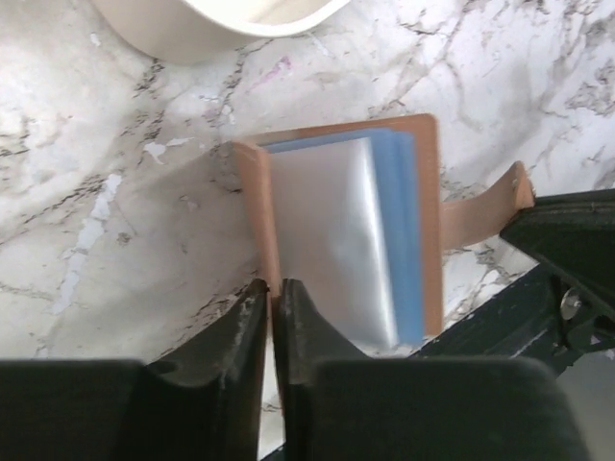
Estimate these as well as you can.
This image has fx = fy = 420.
Operator: So is the point at (426,159) further from the camera than 30cm, would you say? (Y/N)
Robot: N
Operator: the point at (595,158) vs the point at (147,198), which is further away
Reply in plain English.
Robot: Of the two, the point at (595,158) and the point at (147,198), the farther is the point at (595,158).
Operator: Give me the range from the camera to the point at (13,136). Measure in cm. Reply in plain English.
Robot: The scene depth at the point at (13,136) is 14.2cm.
Operator: The point at (568,85) — depth, in cm? Reply in plain English.
Robot: The point at (568,85) sits 30.4cm from the camera.
Operator: What is the depth value of the point at (562,371), in cm? Reply in plain English.
Robot: Looking through the camera, the point at (562,371) is about 38.3cm away.
Operator: How far into the scene is the point at (516,280), counting from the camera, in cm? Reply in plain English.
Robot: The point at (516,280) sits 32.1cm from the camera.
